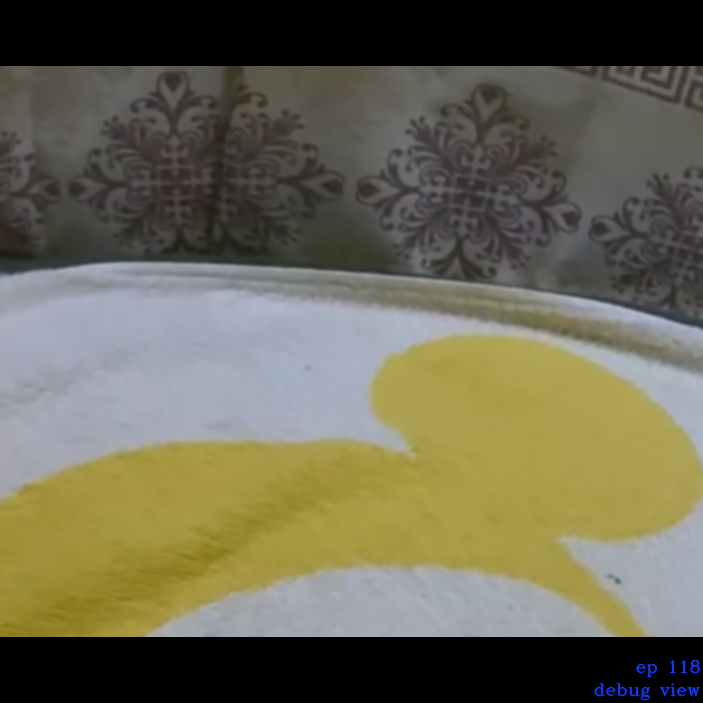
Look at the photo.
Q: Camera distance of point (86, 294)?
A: I'd estimate 322 mm.
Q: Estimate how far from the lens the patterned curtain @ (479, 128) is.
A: Close to 365 mm.
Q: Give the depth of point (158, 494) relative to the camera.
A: About 212 mm.
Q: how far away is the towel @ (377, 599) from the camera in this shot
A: Roughly 188 mm.
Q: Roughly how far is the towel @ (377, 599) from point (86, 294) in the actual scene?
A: Close to 232 mm.
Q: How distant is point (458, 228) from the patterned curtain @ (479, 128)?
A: Best guess: 71 mm.
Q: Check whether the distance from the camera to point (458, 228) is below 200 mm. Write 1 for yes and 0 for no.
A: 0
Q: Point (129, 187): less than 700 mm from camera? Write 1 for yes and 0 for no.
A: 1
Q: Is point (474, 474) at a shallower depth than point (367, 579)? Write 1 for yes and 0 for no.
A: 0
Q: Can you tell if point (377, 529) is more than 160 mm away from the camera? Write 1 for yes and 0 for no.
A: 1
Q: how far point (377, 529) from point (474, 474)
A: roughly 49 mm
